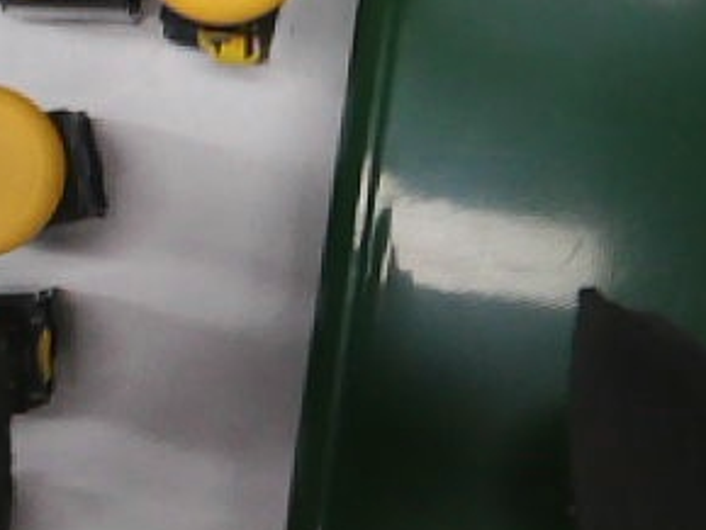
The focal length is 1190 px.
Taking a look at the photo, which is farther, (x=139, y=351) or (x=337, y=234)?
(x=139, y=351)

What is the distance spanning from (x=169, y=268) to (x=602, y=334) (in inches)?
8.63

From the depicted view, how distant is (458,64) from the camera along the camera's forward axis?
26.1 cm

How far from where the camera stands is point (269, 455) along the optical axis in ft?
1.083

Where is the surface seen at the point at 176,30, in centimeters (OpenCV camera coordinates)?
(-4.5, -6.0, 30.1)

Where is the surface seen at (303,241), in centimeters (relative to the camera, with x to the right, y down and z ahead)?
(-1.4, -0.6, 32.9)

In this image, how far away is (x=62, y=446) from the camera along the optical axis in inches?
12.87

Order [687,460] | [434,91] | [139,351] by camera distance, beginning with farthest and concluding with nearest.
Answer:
[139,351]
[434,91]
[687,460]

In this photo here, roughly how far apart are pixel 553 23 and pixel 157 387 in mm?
146

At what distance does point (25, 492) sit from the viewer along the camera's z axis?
1.073 ft

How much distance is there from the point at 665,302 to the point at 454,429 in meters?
0.053

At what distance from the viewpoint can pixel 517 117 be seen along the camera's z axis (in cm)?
26.3

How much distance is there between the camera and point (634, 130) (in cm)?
26.4

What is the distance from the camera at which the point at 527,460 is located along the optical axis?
265 millimetres

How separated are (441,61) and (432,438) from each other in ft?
0.267

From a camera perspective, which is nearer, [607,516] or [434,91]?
[607,516]

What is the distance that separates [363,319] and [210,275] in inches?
3.08

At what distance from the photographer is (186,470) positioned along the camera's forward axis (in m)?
0.329

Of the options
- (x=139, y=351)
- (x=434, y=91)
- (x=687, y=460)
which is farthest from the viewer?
(x=139, y=351)

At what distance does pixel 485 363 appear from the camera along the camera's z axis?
0.264m

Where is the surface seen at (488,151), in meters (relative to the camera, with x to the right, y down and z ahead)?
(0.030, -0.025, 0.262)

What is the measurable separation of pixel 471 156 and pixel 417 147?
12mm

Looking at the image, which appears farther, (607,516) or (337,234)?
(337,234)
